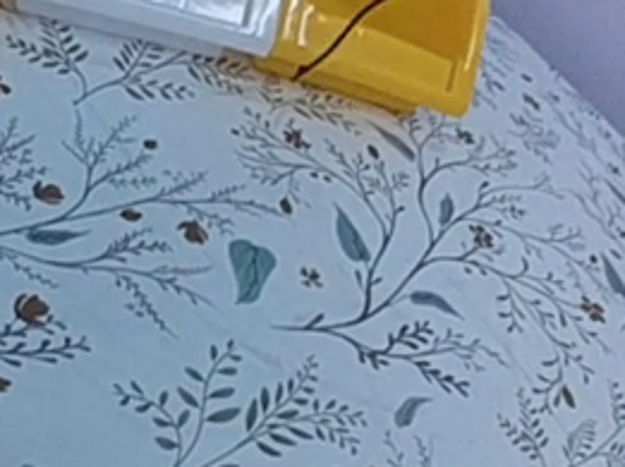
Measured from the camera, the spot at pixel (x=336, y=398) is 11.0 in away.
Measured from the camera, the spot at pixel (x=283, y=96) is 15.8 in away.
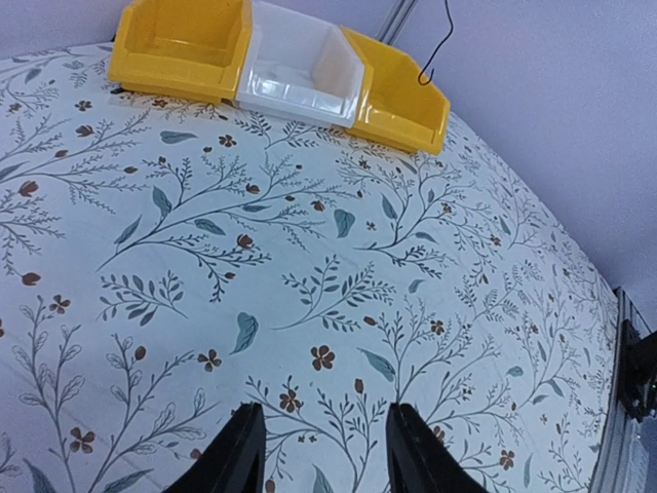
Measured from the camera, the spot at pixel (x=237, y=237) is 9.3 in away.
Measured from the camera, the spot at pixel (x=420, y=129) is 14.7 in away.
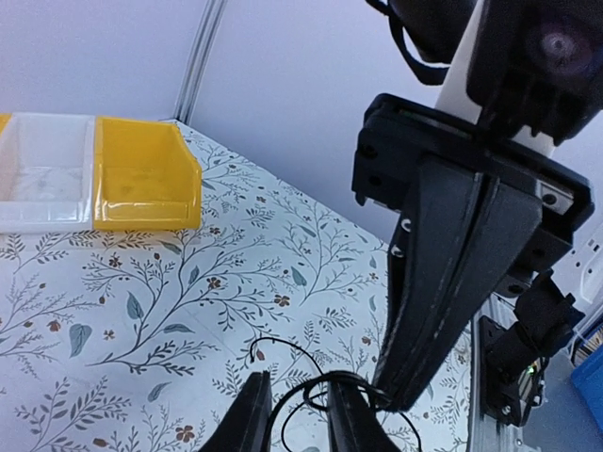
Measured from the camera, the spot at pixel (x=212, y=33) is 24.1 in away.
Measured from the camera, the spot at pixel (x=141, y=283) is 11.1 in away.
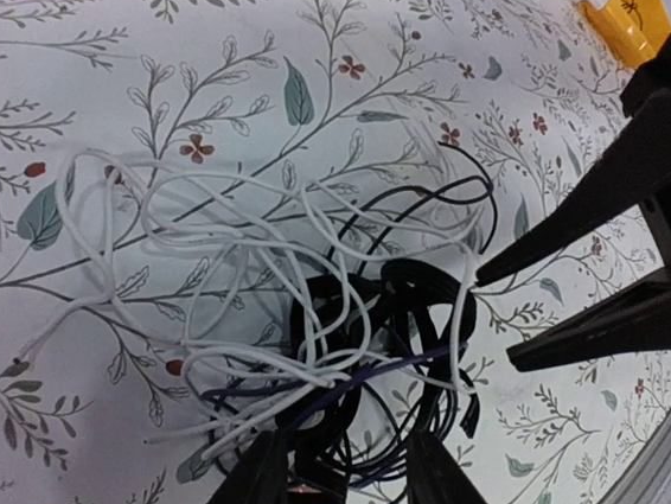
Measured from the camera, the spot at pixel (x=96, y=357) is 4.6 in away.
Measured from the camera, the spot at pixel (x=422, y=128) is 7.6 in away.
